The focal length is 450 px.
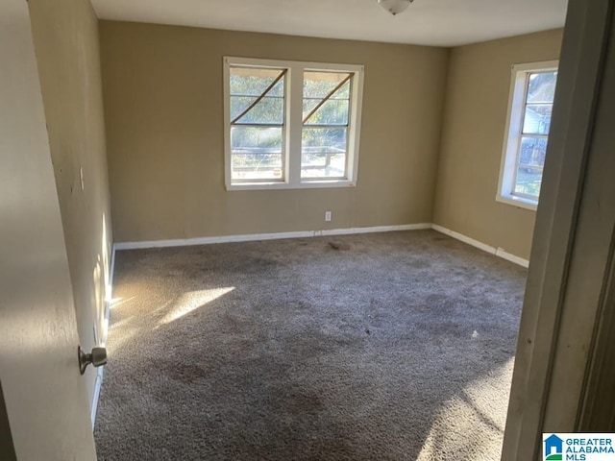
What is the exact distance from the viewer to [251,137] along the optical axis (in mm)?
5281

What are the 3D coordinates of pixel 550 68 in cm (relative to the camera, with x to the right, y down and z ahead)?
(235, -157, 441)

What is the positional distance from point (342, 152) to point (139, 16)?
8.83ft

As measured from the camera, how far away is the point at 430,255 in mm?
5098

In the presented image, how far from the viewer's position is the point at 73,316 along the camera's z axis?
45.3 inches

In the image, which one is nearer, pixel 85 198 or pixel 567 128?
pixel 567 128

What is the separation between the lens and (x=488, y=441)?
2213 mm

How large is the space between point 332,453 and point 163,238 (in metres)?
3.65

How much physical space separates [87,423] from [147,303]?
8.51ft

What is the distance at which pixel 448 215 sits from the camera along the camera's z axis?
5984mm

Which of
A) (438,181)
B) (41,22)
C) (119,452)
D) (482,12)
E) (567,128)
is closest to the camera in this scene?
(567,128)

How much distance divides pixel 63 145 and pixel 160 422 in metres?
1.39

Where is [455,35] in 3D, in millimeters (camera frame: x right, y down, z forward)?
(1576, -2076, 4828)

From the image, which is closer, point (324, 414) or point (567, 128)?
point (567, 128)

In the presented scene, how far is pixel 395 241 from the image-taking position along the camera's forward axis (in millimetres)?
5609

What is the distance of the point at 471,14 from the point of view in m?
3.86

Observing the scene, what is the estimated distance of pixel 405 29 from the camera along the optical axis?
4602mm

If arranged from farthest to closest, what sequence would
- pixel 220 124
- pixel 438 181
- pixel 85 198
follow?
pixel 438 181
pixel 220 124
pixel 85 198

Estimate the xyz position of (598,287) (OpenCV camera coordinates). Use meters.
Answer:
(0.41, 0.08, 0.65)

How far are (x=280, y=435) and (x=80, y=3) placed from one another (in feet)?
9.49

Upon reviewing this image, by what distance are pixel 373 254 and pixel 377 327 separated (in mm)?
1797

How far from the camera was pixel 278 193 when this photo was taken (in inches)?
215
